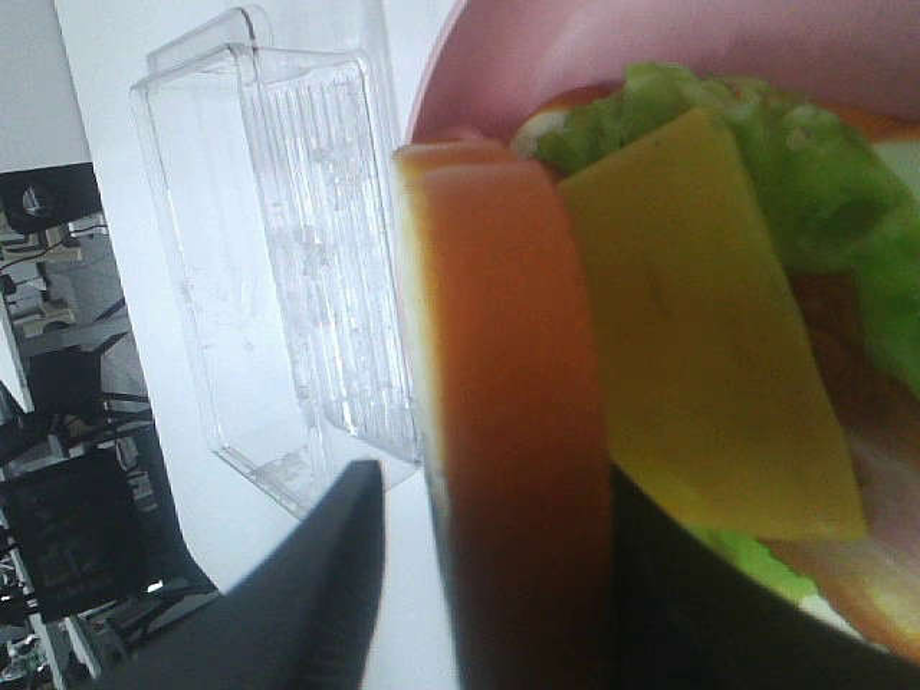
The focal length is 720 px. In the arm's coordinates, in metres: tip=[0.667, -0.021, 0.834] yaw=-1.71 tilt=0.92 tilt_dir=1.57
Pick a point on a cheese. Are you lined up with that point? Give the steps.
Cheese: pixel (723, 427)
Going straight down, the gripper lands at: (659, 398)
Error right in the image ≈ 0.015 m
Error up in the image ≈ 0.001 m
Image right, in the arm's axes = (cos(yaw), sin(yaw)) = (cos(-1.71), sin(-1.71)) = (-0.139, -0.990)
Image up, in the arm's axes = (-sin(yaw), cos(yaw)) = (0.990, -0.139)
Move = error right × image right + error up × image up = 0.015 × (-0.139, -0.990) + 0.001 × (0.990, -0.139) = (-0.001, -0.015) m
Target = tip + move = (0.667, -0.021) + (-0.001, -0.015) = (0.666, -0.036) m
Distance to move = √((-0.001)² + (-0.015)²) = 0.015 m
Lined up (within 0.02 m)? 0.015 < 0.02, so yes
